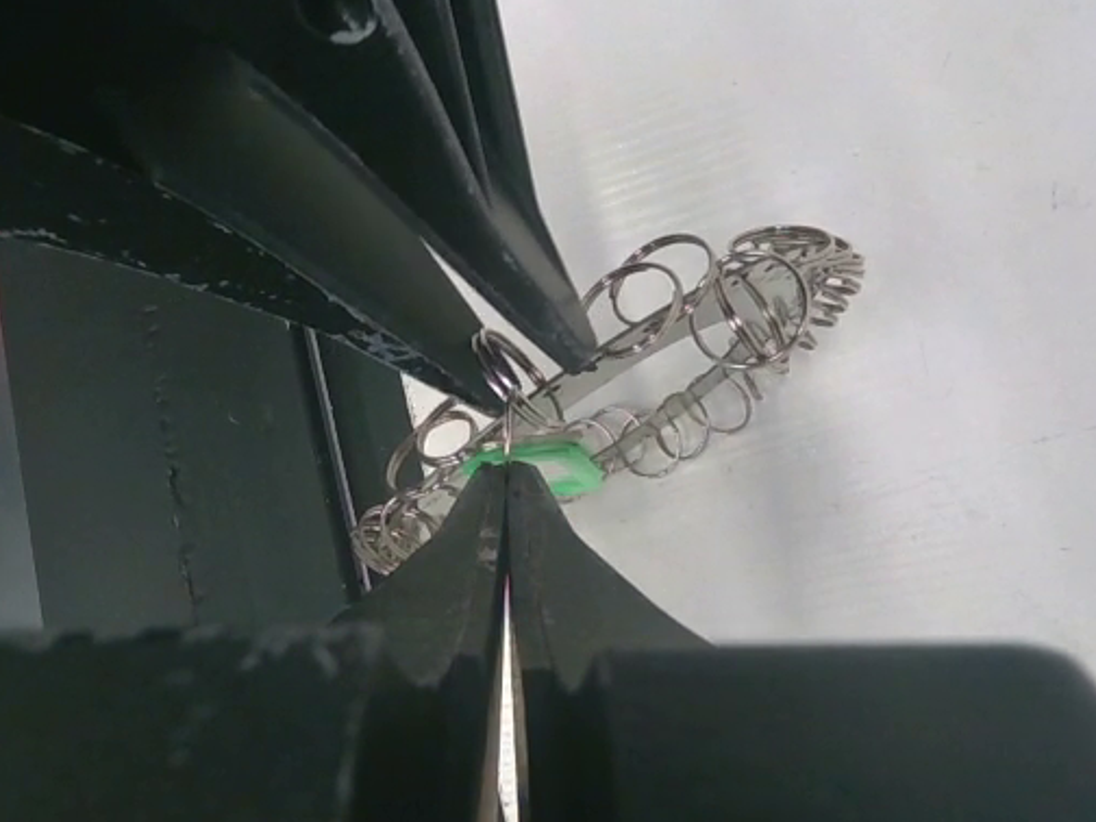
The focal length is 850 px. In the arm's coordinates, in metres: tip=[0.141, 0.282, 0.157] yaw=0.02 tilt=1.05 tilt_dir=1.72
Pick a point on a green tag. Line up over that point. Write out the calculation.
Green tag: at (566, 459)
Where the gripper would land: (608, 499)
Error right in the image ≈ 0.008 m (measured in the arm's xy plane; from this camera angle, the point appears left of the landing spot)
Error up in the image ≈ 0.005 m
Image right, in the arm's axes = (cos(yaw), sin(yaw)) = (cos(0.02), sin(0.02)) = (1.000, 0.020)
Image up, in the arm's axes = (-sin(yaw), cos(yaw)) = (-0.020, 1.000)
Move = error right × image right + error up × image up = 0.008 × (1.000, 0.020) + 0.005 × (-0.020, 1.000) = (0.008, 0.005) m
New position = tip + move = (0.141, 0.282) + (0.008, 0.005) = (0.149, 0.287) m
Distance to move = √(0.008² + 0.005²) = 0.009 m
Already lined up (within 0.02 m)? 0.009 < 0.02, so yes
